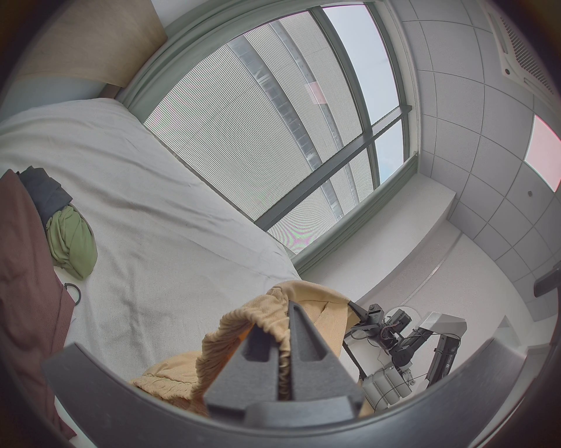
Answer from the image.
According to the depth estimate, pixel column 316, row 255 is 203 centimeters from the camera.
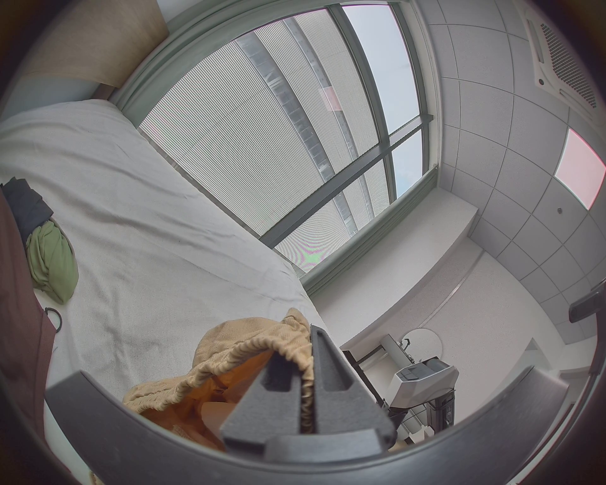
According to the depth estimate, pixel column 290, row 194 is 145 centimeters from the camera.
